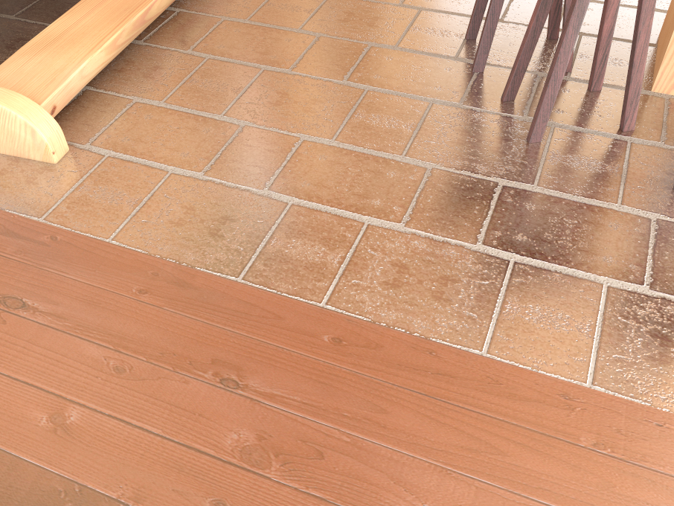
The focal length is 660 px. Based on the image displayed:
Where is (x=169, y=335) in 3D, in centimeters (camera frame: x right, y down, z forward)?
(-51, 25, 202)

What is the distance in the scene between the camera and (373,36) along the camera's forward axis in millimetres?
3306

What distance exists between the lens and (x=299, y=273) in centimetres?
219

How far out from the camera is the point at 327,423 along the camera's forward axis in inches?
71.0

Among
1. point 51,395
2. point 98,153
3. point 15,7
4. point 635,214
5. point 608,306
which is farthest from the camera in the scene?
point 15,7

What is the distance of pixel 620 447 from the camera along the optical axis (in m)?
1.74

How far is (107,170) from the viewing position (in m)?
2.60

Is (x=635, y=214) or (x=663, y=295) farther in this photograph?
(x=635, y=214)

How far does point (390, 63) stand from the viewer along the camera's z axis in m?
3.12

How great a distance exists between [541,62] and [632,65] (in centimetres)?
64

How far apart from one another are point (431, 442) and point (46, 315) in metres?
1.26

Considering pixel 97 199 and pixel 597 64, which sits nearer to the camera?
pixel 97 199

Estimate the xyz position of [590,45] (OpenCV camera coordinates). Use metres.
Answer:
(1.22, -1.00, 3.20)

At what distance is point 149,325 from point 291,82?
145 centimetres

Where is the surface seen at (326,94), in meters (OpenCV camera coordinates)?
(-0.05, -0.71, 2.95)

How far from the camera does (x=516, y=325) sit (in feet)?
6.65

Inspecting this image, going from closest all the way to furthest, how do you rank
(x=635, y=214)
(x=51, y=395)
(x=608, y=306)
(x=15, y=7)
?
(x=51, y=395) < (x=608, y=306) < (x=635, y=214) < (x=15, y=7)

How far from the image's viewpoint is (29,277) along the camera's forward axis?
2204 mm

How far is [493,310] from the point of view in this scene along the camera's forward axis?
2070mm

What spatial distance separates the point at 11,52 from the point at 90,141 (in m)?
0.96

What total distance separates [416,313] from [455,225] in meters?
0.44

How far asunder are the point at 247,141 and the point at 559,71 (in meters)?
1.24
